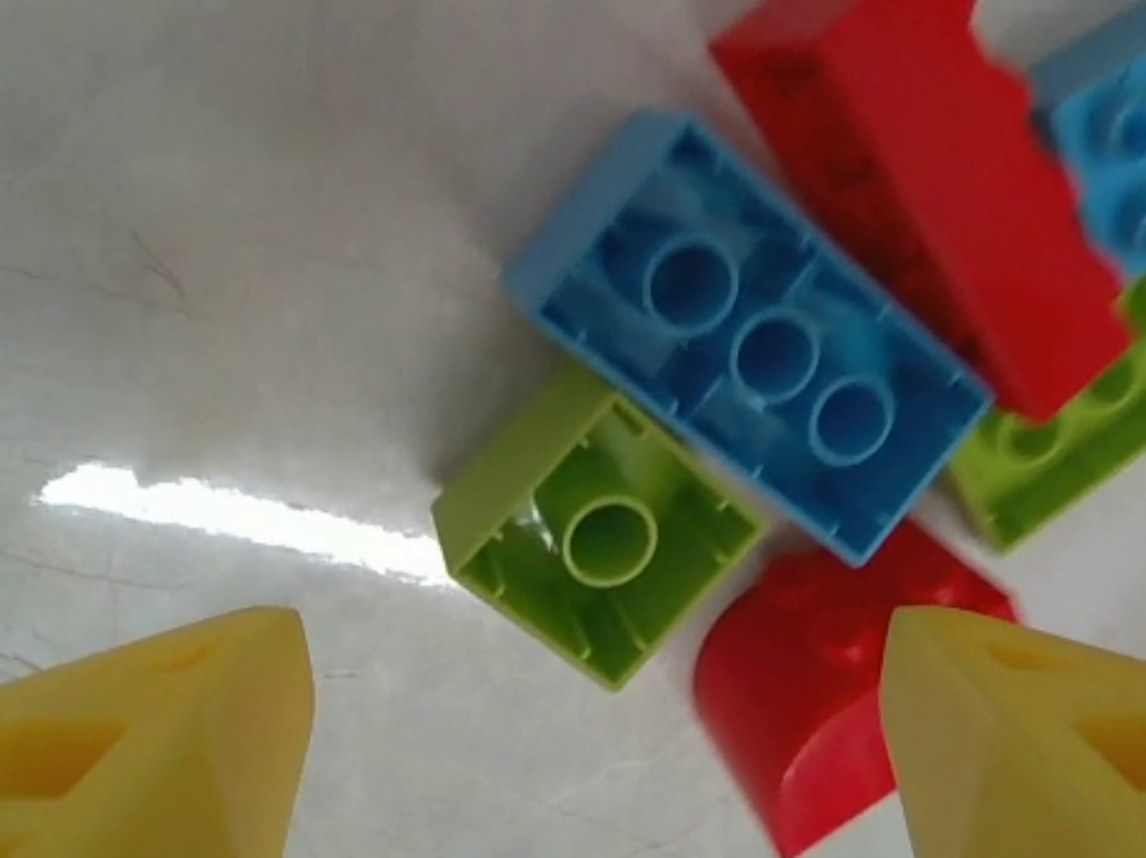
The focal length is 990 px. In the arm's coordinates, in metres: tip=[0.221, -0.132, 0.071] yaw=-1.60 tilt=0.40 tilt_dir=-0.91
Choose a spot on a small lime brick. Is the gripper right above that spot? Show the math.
Small lime brick: at (599, 549)
Where the gripper would land: (509, 511)
Gap right in the picture: about 0.012 m
Gap up in the picture: about -0.009 m
Picture right, in the arm's axes = (cos(yaw), sin(yaw)) = (cos(-1.60), sin(-1.60)) = (-0.029, -1.000)
Picture up, in the arm's axes = (-sin(yaw), cos(yaw)) = (1.000, -0.029)
Move = gap right * picture right + gap up * picture up = 0.012 * (-0.029, -1.000) + (-0.009) * (1.000, -0.029) = (-0.009, -0.012) m
Target = tip + move = (0.221, -0.132) + (-0.009, -0.012) = (0.212, -0.144) m
Length of the move = sqrt((-0.009)^2 + (-0.012)^2) = 0.015 m
Lined up (within 0.02 m)? 0.015 < 0.02, so yes
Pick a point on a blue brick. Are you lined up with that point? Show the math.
Blue brick: at (754, 341)
Where the gripper would land: (509, 511)
Gap right in the picture: about 0.034 m
Gap up in the picture: about 0.019 m
Picture right, in the arm's axes = (cos(yaw), sin(yaw)) = (cos(-1.60), sin(-1.60)) = (-0.029, -1.000)
Picture up, in the arm's axes = (-sin(yaw), cos(yaw)) = (1.000, -0.029)
Move = gap right * picture right + gap up * picture up = 0.034 * (-0.029, -1.000) + 0.019 * (1.000, -0.029) = (0.018, -0.035) m
Target = tip + move = (0.221, -0.132) + (0.018, -0.035) = (0.239, -0.167) m
Length of the move = sqrt(0.018^2 + (-0.035)^2) = 0.039 m
Lined up (within 0.02 m)? 0.039 >= 0.02, so no
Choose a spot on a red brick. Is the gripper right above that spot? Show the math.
Red brick: at (929, 173)
Where the gripper would land: (509, 511)
Gap right in the picture: about 0.051 m
Gap up in the picture: about 0.043 m
Picture right, in the arm's axes = (cos(yaw), sin(yaw)) = (cos(-1.60), sin(-1.60)) = (-0.029, -1.000)
Picture up, in the arm's axes = (-sin(yaw), cos(yaw)) = (1.000, -0.029)
Move = gap right * picture right + gap up * picture up = 0.051 * (-0.029, -1.000) + 0.043 * (1.000, -0.029) = (0.042, -0.052) m
Target = tip + move = (0.221, -0.132) + (0.042, -0.052) = (0.263, -0.184) m
Length of the move = sqrt(0.042^2 + (-0.052)^2) = 0.067 m
Lined up (within 0.02 m)? 0.067 >= 0.02, so no
